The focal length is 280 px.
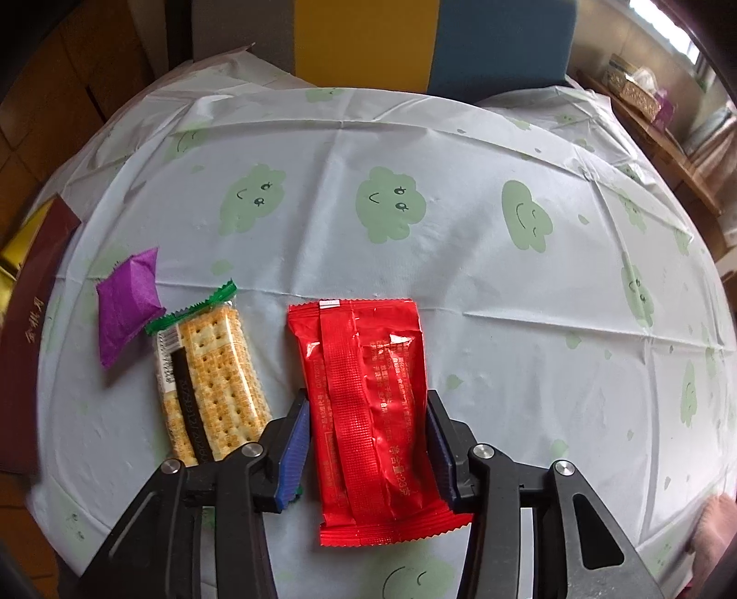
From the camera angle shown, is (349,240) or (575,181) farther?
(575,181)

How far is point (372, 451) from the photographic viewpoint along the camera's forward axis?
0.328 feet

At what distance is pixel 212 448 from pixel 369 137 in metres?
0.233

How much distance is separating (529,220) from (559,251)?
3.1 cm

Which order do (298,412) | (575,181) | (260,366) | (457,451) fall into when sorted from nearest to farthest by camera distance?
1. (457,451)
2. (298,412)
3. (260,366)
4. (575,181)

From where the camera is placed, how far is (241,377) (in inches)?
4.36

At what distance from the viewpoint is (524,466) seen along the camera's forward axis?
0.232 feet

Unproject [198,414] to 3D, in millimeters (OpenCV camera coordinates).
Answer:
(-73, 40, 103)

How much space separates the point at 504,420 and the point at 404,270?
9.4 centimetres

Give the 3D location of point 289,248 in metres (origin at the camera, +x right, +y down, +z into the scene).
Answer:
(-0.044, -0.042, 0.153)

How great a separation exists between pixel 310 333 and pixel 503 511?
3.83 inches

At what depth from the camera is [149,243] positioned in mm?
153

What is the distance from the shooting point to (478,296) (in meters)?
0.145

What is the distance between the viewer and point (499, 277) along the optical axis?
0.150 metres

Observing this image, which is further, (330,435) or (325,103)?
(325,103)

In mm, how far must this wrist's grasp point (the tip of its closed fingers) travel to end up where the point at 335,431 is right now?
30

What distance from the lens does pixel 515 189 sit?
0.584ft

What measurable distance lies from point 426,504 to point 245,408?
0.275 feet

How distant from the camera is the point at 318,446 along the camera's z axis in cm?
10.2

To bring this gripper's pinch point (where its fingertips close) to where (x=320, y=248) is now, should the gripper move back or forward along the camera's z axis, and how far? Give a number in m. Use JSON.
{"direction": "forward", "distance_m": 0.024}

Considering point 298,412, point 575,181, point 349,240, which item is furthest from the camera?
point 575,181

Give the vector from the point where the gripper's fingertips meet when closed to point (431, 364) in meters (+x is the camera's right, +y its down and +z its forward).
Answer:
(0.030, -0.016, 0.003)

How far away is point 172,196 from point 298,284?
0.477ft

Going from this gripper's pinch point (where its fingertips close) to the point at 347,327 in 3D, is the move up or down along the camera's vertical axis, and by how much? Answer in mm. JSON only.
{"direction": "up", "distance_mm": 34}

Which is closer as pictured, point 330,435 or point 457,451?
point 457,451

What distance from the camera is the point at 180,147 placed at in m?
0.191

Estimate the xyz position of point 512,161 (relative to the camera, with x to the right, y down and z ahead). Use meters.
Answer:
(0.126, -0.137, 0.191)
